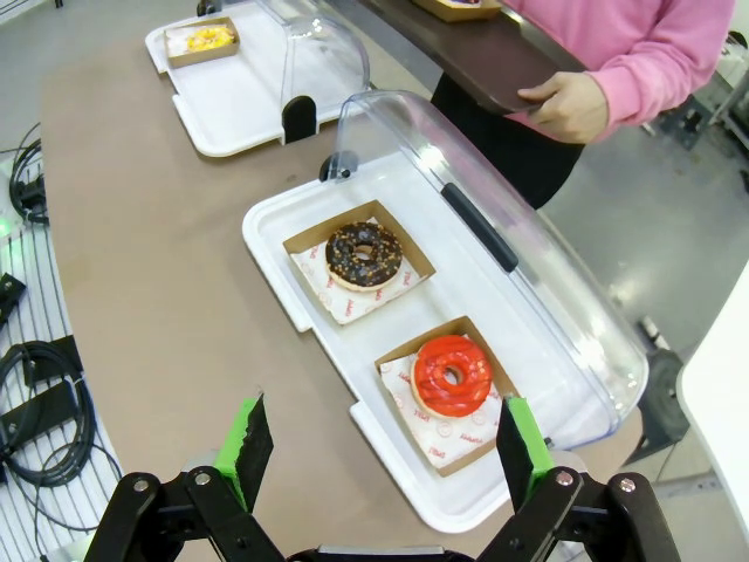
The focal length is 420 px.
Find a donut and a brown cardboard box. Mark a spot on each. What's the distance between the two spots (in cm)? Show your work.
Donut: pixel (446, 356), depth ≈ 45.5 cm
Brown cardboard box: pixel (461, 327), depth ≈ 48.7 cm
Offset in the image plane ≈ 3.7 cm
Depth offset = 48.7 − 45.5 = 3.2 cm
Total distance = √(offset in the image plane² + depth offset²) = √(3.7² + 3.2²) = 4.9 cm
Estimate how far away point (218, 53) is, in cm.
67.4
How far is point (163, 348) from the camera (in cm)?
44.4
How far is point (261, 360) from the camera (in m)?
0.46
